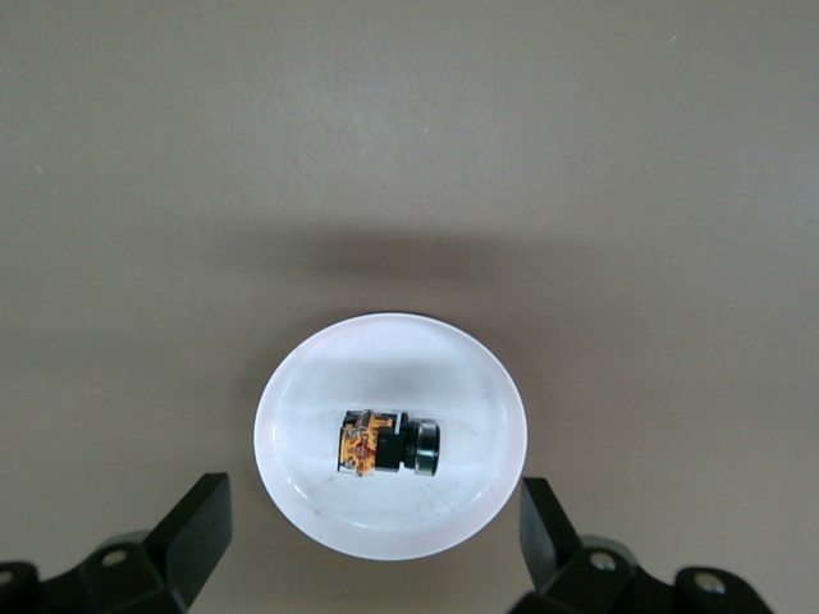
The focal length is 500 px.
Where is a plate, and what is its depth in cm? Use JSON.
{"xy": [393, 363], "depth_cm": 34.2}
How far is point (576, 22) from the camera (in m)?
0.296
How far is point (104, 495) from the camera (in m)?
0.358
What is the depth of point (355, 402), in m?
0.349
